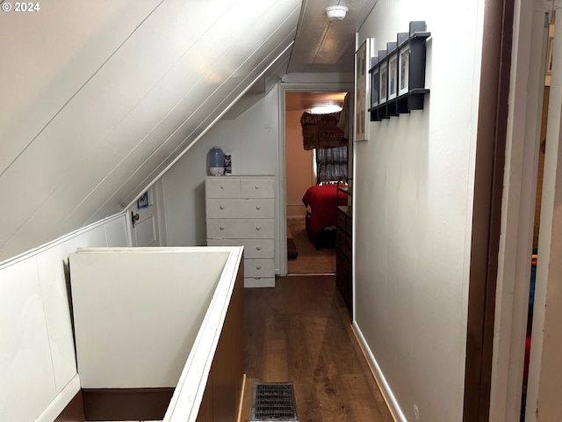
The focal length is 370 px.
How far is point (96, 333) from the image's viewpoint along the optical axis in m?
1.81

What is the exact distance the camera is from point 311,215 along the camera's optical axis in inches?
197

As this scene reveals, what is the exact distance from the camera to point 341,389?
2.04 m

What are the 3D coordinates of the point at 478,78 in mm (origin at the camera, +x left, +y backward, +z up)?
(-551, -1044, 369)

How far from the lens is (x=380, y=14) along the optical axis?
194 cm

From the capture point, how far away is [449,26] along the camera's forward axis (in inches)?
47.9

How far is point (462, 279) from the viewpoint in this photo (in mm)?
1155

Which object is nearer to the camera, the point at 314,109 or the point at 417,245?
the point at 417,245

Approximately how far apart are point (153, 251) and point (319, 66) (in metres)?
2.46

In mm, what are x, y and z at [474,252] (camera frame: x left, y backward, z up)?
(-549, -1060, -118)

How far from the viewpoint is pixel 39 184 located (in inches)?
37.4

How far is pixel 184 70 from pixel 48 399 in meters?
1.48

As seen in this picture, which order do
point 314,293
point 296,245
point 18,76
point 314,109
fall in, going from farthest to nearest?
1. point 314,109
2. point 296,245
3. point 314,293
4. point 18,76

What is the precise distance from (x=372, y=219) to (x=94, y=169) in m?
1.48

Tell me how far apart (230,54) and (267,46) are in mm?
628

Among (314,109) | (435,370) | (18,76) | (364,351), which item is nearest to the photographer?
(18,76)

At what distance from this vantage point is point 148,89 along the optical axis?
996mm

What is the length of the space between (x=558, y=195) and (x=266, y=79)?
2.92 metres

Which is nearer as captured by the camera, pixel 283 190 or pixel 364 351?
pixel 364 351

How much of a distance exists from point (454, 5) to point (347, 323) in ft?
7.36

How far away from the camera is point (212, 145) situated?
150 inches

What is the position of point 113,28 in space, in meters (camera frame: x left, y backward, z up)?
(0.29, -0.65, 0.32)

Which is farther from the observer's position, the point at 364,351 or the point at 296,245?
the point at 296,245
